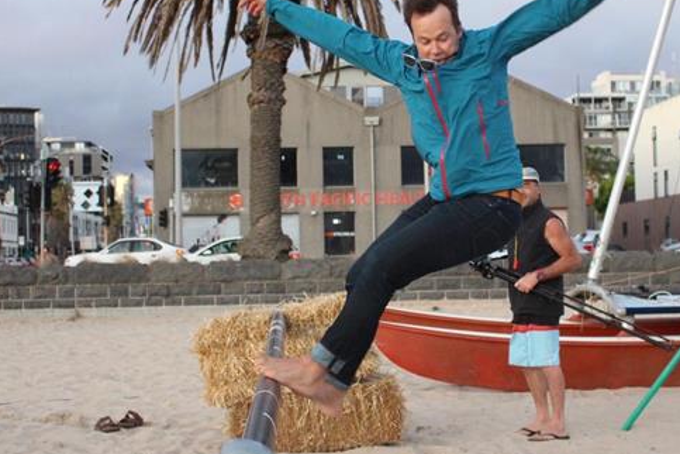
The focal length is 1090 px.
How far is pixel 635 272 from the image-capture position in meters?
20.3

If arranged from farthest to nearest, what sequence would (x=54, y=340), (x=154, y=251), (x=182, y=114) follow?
(x=182, y=114), (x=154, y=251), (x=54, y=340)

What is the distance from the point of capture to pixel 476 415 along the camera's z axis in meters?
10.5

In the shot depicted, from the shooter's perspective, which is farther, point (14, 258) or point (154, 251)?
point (14, 258)

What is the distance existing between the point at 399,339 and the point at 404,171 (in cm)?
4495

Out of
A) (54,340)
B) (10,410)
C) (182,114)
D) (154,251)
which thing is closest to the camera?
(10,410)

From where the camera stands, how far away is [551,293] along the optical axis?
846 cm

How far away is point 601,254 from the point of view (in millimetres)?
12338

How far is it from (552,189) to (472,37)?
5423 cm

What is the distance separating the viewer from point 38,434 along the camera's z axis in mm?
9612

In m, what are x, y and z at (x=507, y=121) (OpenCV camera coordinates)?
(0.61, -0.38, 3.95)

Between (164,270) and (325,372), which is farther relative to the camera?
(164,270)

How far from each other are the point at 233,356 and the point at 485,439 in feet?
7.31

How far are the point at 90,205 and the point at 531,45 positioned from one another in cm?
2640

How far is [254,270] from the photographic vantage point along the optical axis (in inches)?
849

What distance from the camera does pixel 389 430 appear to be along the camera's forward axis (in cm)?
891

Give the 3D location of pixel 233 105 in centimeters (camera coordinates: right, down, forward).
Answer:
(-548, -626, 5639)

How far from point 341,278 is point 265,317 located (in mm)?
11848

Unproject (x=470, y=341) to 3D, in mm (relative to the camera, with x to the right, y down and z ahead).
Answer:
(1419, 1244, 11768)

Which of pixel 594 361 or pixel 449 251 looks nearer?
pixel 449 251

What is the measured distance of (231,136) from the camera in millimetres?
56275

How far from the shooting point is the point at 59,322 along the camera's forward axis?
20.6m

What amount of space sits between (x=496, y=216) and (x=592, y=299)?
8.87 metres
